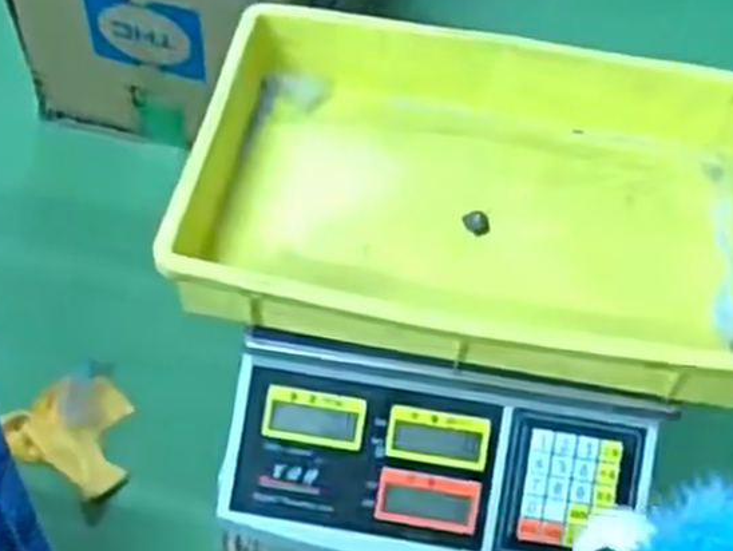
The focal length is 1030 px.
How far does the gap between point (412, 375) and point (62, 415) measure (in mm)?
618

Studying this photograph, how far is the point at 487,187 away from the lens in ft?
2.299

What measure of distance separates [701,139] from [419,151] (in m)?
0.195

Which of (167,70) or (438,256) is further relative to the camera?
(167,70)

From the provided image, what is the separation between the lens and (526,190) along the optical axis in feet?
2.294

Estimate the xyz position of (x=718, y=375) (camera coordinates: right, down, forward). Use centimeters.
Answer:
(19.7, 5.6, 57.6)

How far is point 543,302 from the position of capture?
65.1 centimetres

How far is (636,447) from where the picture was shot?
0.627m

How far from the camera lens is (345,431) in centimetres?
64.0

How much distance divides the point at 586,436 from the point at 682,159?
0.213 meters

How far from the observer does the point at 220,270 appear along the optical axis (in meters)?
0.577

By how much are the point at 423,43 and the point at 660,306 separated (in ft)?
0.820

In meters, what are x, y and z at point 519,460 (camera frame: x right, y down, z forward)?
(0.094, 0.114, 0.632)

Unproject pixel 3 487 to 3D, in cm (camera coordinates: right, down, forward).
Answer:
(-29.3, 17.1, 82.7)

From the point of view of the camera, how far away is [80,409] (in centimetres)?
112.5

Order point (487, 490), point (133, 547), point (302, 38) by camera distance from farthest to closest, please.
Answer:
1. point (133, 547)
2. point (302, 38)
3. point (487, 490)

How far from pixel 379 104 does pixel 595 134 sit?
0.154 meters

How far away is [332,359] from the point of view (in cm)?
62.8

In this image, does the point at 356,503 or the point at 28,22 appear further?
the point at 28,22

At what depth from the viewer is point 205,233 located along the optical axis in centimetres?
67.4

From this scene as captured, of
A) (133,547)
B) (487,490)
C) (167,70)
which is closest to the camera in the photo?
(487,490)

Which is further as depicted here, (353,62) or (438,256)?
(353,62)

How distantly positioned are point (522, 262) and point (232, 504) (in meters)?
0.240
